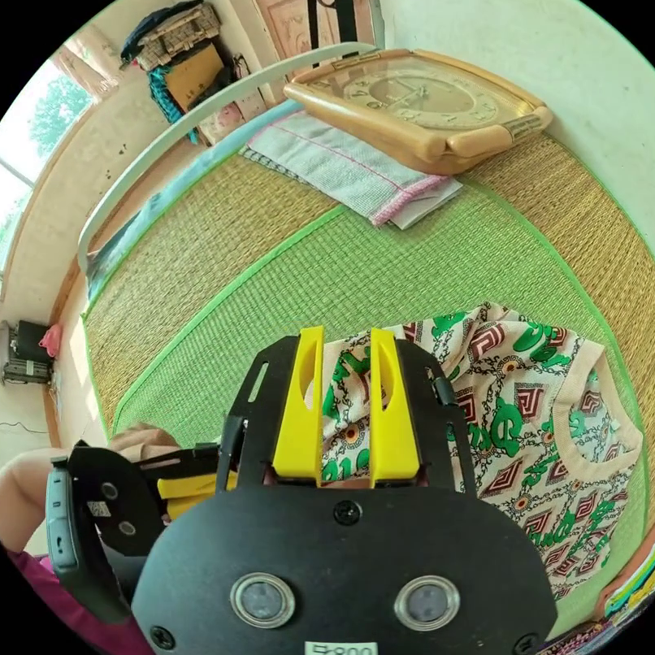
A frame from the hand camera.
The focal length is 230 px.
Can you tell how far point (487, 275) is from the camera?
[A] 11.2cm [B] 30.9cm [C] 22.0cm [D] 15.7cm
C
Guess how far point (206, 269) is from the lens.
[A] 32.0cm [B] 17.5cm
A
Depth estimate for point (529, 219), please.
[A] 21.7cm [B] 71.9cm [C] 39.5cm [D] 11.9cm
A
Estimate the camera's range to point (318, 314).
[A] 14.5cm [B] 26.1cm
B
